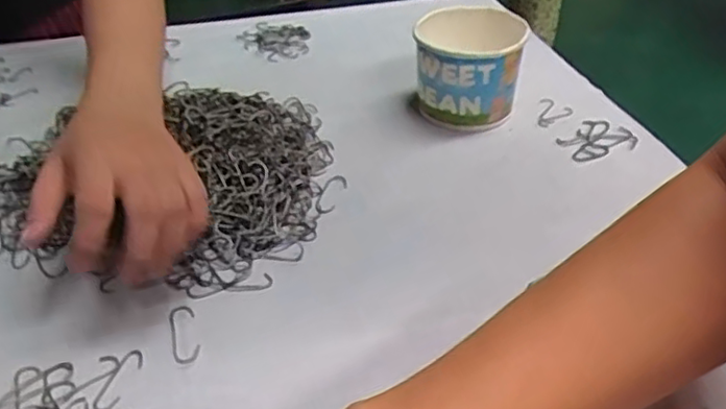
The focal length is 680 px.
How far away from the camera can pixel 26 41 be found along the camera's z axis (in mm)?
705

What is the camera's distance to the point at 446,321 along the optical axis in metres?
0.395

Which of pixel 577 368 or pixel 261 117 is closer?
pixel 577 368

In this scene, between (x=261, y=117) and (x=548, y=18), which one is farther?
(x=548, y=18)

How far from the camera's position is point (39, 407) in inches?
13.92

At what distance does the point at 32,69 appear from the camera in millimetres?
658

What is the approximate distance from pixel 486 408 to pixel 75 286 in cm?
28.1

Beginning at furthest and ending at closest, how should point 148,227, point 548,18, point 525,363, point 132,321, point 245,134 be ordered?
point 548,18 > point 245,134 > point 132,321 > point 148,227 > point 525,363

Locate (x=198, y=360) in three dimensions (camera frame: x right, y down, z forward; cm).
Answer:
(-9.0, 8.6, 37.5)

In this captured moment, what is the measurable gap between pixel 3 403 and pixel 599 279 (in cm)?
30.3

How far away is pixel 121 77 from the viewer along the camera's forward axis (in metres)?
0.423

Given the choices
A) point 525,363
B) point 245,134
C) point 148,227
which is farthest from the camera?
point 245,134

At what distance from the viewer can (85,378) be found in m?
0.368

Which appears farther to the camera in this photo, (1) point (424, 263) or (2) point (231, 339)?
(1) point (424, 263)

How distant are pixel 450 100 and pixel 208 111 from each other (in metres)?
0.194

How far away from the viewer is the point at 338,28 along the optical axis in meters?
0.715

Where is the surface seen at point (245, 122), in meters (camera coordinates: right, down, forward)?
(-0.093, -0.065, 0.539)

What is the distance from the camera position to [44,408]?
13.90 inches

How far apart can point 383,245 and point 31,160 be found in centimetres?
28.4

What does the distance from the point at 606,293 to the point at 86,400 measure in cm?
26.4

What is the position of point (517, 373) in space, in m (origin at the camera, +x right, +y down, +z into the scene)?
(0.059, 0.064, 0.258)

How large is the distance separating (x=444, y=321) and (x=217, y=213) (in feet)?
0.552

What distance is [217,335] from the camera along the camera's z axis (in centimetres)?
38.6
